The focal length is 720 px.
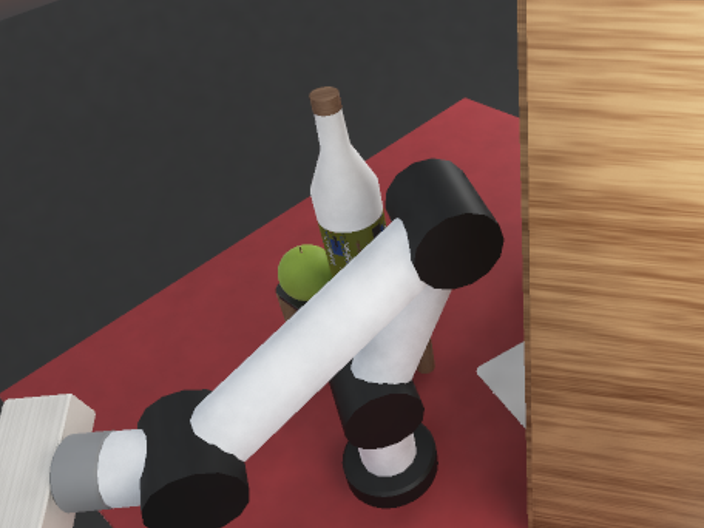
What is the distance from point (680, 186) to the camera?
449 mm

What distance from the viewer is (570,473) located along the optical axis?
0.71 metres

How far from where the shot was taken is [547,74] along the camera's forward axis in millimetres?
431

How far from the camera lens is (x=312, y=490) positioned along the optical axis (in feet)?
3.08

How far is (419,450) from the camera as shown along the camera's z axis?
90.8 centimetres

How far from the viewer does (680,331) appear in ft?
1.75

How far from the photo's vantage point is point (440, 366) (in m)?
1.04

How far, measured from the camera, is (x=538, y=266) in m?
0.54

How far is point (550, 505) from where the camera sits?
76.1cm

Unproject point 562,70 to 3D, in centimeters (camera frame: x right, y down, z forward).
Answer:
(12.9, -11.9, 42.6)
